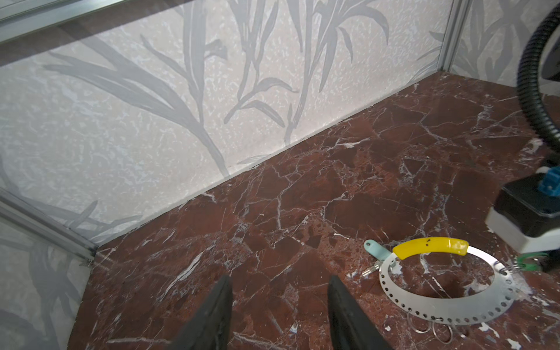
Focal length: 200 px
**Question:** Compare the depth of pixel (124, 169) and pixel (392, 329); which is closer to the camera?
**Answer:** Pixel (392, 329)

**Question:** Compare the depth of pixel (484, 44) and pixel (173, 242); which is closer to the camera?
**Answer:** Pixel (173, 242)

**Question:** Compare the depth of pixel (449, 233) and pixel (485, 156); which is closer to the camera?
**Answer:** Pixel (449, 233)

**Question:** distance from pixel (485, 156) to pixel (484, 44)?
**Answer:** 42.3cm

**Question:** Tell me the distance between the camera and pixel (257, 70).
**Answer:** 46.6cm

